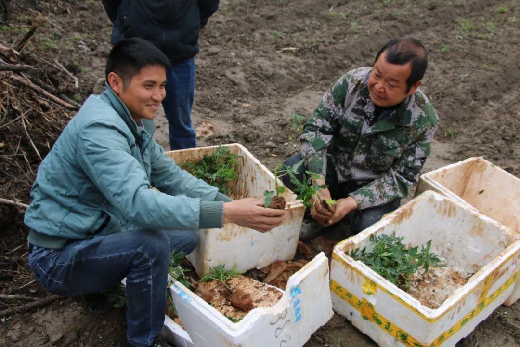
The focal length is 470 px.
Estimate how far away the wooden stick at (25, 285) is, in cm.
267.6
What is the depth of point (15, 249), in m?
2.830
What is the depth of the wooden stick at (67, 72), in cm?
453.1
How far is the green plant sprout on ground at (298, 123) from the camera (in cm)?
460.9
